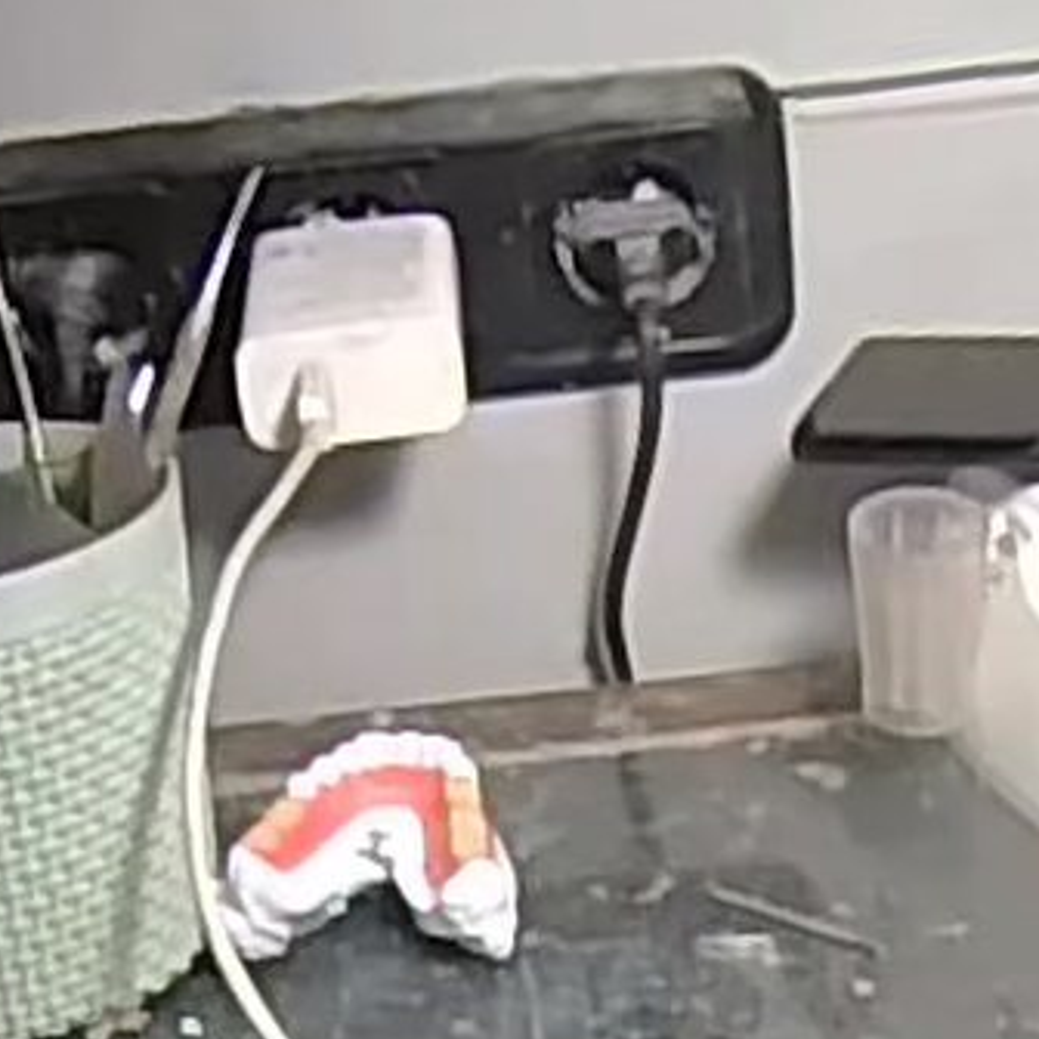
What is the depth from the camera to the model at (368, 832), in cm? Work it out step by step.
Opposite edges: (221, 879), (518, 877)
True span parallel to the image plane ≈ 6.6 cm
Apparent span = sqrt((518 - 221)^2 + (879 - 877)^2) = 297 px
Focal length ≈ 2460 px
Distance from the camera = focal length * true span / apparent span = 2460 * 6.6 / 297 = 54.7 cm
